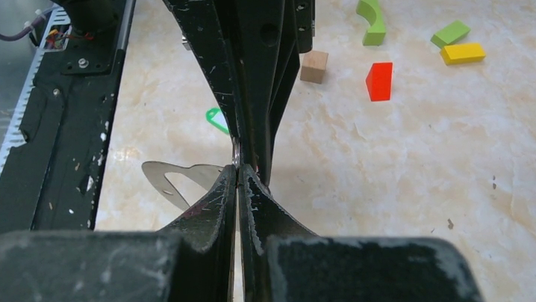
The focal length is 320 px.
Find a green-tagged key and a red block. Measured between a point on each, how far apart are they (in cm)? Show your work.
Green-tagged key: at (210, 116), depth ≈ 41.4 cm
Red block: at (380, 75), depth ≈ 40.7 cm
Gap in the image plane ≈ 22.1 cm
Depth gap = 41.4 - 40.7 = 0.7 cm
Distance = √(gap in the image plane² + depth gap²) = √(22.1² + 0.7²) = 22.1 cm
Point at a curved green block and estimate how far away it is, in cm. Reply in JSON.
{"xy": [369, 9], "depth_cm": 47.4}
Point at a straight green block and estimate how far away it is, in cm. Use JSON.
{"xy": [455, 31], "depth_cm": 45.6}
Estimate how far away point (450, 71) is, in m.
0.437
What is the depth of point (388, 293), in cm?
3.0
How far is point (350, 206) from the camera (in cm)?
35.2
